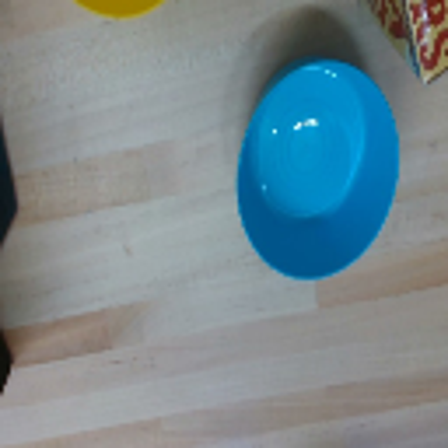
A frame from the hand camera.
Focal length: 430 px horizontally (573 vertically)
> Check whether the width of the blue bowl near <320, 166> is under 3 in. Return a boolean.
false
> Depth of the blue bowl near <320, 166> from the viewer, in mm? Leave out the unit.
354
